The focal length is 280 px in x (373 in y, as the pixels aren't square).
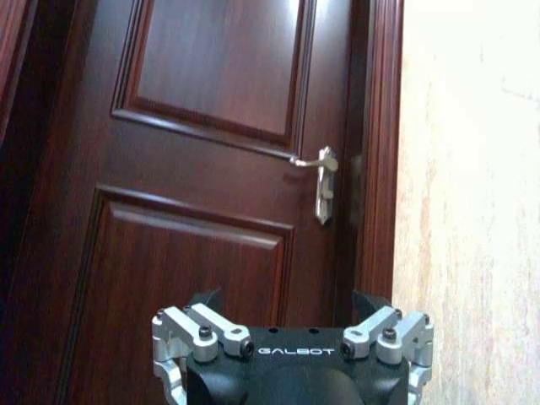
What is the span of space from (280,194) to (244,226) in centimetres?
10.0

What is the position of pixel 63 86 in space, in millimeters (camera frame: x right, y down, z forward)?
(-435, -185, 569)

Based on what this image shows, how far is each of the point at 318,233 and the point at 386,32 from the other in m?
0.375

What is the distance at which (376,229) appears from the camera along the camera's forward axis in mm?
543

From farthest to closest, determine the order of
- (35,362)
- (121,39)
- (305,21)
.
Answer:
(305,21)
(121,39)
(35,362)

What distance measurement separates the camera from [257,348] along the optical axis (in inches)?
5.11

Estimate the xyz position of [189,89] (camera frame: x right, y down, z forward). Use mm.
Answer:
(-192, -199, 630)

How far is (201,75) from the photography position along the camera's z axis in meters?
0.641

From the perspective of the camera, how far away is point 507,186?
62.1 cm

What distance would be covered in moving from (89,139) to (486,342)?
0.876 m

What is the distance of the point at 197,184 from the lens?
0.601 meters

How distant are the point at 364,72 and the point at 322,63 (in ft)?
0.385

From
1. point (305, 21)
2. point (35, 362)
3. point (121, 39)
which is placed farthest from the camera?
point (305, 21)

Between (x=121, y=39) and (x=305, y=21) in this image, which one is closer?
(x=121, y=39)

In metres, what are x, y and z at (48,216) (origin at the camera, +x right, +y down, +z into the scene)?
(-0.441, 0.016, 0.537)

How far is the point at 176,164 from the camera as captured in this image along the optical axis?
0.599 metres

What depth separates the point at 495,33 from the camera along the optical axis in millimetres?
690

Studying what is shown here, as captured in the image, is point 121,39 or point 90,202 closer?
point 90,202

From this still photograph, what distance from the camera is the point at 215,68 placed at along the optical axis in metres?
0.650

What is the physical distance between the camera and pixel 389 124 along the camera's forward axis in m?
0.581

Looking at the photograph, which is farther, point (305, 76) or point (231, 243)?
point (305, 76)

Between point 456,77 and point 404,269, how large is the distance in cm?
37.8

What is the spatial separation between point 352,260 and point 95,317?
51.8cm
